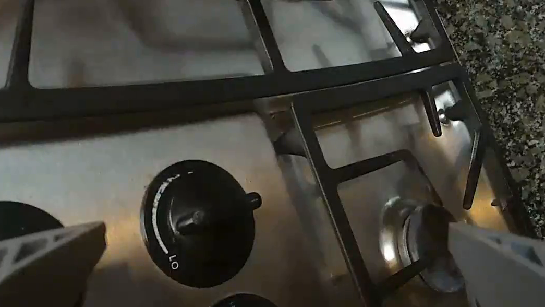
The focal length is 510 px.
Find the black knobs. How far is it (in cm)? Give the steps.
Location: (197, 226)
Endpoints: (187, 285), (208, 161)
Size in the image = √((208 − 187)² + (285 − 161)²) = 126 px
Real size ≈ 6.7 cm
Distance = focal length × real size ÷ size in the image = 510 × 6.7 ÷ 126 = 27.1 cm
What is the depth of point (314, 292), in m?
0.299
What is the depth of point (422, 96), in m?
0.438
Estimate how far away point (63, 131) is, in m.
0.249
